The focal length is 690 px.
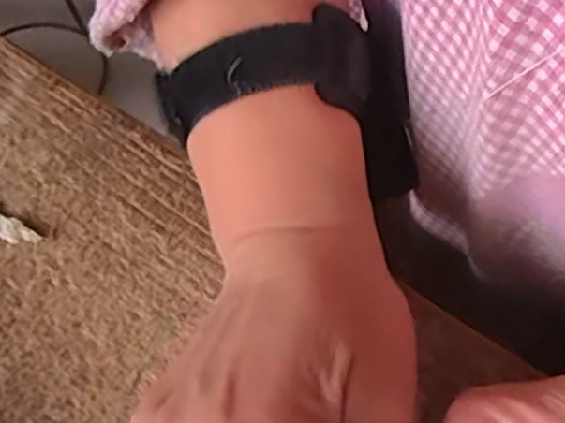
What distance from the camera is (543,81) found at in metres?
0.18

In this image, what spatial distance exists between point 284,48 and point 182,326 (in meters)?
0.12

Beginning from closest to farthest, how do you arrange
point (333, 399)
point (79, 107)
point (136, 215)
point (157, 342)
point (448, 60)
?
point (333, 399)
point (448, 60)
point (157, 342)
point (136, 215)
point (79, 107)

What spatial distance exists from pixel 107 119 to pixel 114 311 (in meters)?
0.10

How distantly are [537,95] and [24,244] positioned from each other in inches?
8.57

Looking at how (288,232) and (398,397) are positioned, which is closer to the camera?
(398,397)

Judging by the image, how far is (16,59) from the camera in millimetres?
359

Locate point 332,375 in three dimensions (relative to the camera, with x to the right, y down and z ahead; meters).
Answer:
(0.013, 0.042, 0.182)

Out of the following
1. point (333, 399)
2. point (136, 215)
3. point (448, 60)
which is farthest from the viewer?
point (136, 215)

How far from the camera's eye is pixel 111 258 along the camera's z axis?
0.30 m

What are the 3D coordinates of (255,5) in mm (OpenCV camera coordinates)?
(-9, -66, 220)

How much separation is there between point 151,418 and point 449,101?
13.4 centimetres

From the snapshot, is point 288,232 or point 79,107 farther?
point 79,107

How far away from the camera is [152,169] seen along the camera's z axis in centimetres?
31.7

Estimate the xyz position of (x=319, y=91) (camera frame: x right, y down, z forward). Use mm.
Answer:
(12, -39, 222)

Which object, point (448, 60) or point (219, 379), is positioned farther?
point (448, 60)

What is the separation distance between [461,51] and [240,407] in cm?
12.0

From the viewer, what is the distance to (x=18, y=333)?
287 millimetres

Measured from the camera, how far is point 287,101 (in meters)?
0.22

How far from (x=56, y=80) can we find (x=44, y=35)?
1416 millimetres

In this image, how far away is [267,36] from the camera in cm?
22.0

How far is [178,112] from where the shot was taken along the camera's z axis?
0.23 meters

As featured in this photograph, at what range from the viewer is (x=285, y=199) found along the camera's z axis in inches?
8.70
